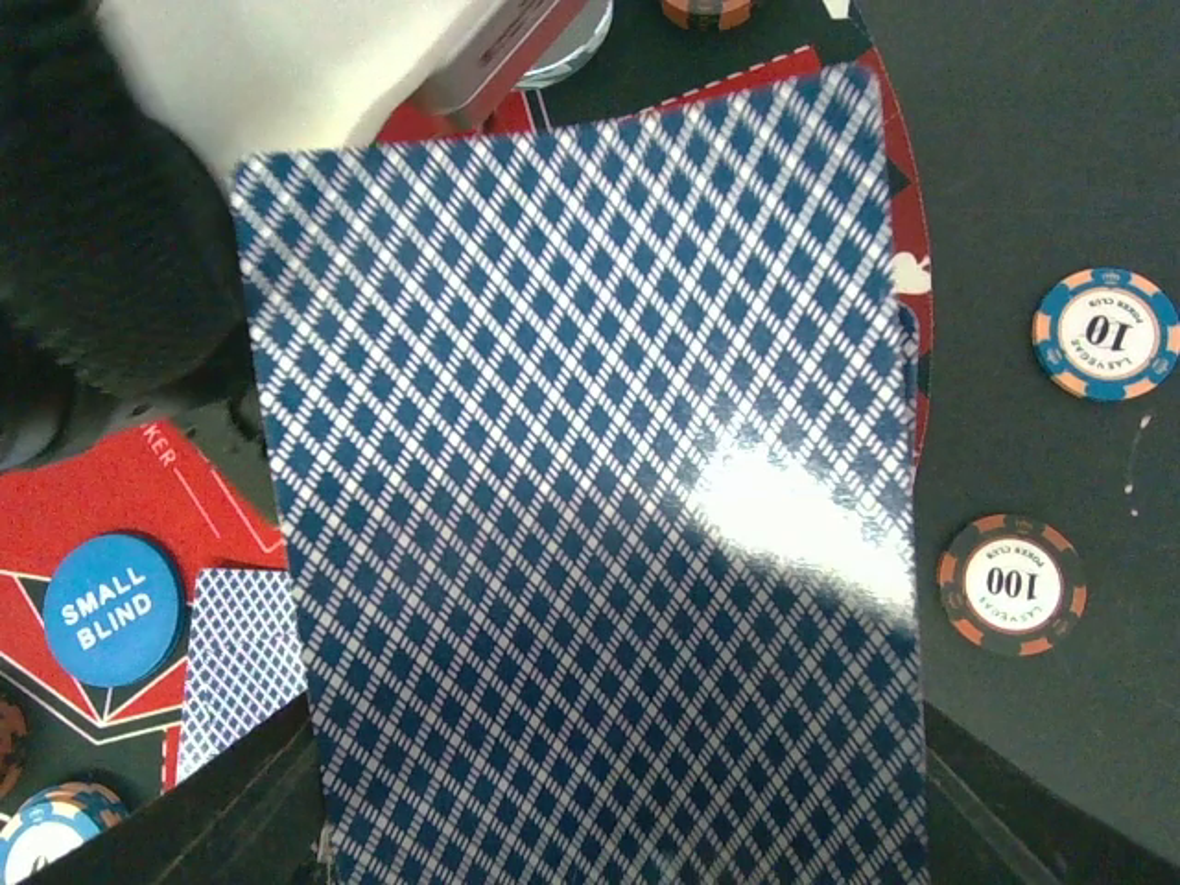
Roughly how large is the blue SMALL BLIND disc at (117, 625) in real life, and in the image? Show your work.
Physical span ≈ 4.9 cm
Opposite edges: (93, 539), (134, 683)
Span in pixels = √((134 − 93)² + (683 − 539)²) = 150 px
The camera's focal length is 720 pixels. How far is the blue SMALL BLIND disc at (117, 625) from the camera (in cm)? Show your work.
Depth = focal length × physical span ÷ span in pixels = 720 × 4.9 ÷ 150 = 23.5 cm
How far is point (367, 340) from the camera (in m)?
0.069
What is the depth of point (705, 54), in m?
0.233
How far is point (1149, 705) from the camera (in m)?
0.199
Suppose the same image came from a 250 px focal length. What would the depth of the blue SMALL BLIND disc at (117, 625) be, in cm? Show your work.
Depth = focal length × physical span ÷ span in pixels = 250 × 4.9 ÷ 150 = 8.2 cm
